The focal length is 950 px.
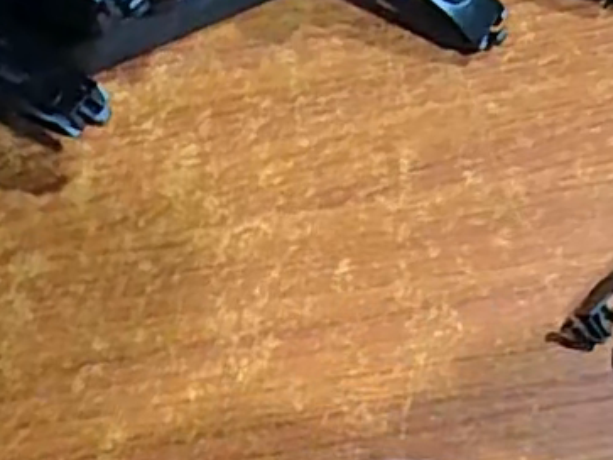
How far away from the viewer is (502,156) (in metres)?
0.28

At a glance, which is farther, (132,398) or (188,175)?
(188,175)

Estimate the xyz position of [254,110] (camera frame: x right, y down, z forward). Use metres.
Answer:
(-0.016, -0.038, 0.302)

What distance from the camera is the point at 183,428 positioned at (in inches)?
10.06

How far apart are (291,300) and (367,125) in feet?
0.20

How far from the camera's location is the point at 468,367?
0.25m

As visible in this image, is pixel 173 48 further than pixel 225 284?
Yes

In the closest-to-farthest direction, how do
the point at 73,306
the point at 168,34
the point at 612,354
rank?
the point at 612,354
the point at 73,306
the point at 168,34

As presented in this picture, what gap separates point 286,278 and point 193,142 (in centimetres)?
5.6

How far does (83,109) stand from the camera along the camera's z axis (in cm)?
26.3

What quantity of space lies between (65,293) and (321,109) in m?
0.10

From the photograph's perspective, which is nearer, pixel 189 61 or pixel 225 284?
pixel 225 284

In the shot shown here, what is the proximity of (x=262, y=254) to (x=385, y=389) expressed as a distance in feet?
0.18

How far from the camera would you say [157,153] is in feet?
0.98

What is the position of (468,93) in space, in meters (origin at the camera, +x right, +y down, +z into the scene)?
(0.051, -0.043, 0.296)

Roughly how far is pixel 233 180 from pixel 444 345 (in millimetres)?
83

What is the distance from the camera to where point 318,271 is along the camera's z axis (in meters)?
0.27

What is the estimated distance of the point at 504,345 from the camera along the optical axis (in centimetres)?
25.6

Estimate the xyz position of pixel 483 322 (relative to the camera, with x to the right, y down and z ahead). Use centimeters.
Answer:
(4.9, 2.6, 26.0)

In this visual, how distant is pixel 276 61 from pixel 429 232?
8.0cm

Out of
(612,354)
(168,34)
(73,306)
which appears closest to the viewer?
(612,354)

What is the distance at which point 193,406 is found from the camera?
0.846ft

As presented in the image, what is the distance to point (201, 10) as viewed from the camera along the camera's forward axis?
308 mm
